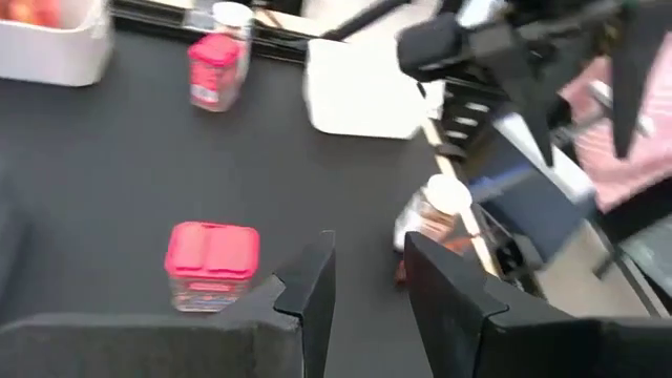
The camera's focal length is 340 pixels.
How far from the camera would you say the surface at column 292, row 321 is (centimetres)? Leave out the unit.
5.7

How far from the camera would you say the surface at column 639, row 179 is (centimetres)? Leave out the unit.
145.6

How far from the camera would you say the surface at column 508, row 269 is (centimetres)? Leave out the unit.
43.4

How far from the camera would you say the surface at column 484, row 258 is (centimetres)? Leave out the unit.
46.2

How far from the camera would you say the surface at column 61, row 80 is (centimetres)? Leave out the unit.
42.8

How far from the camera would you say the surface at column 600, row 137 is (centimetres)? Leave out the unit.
160.9

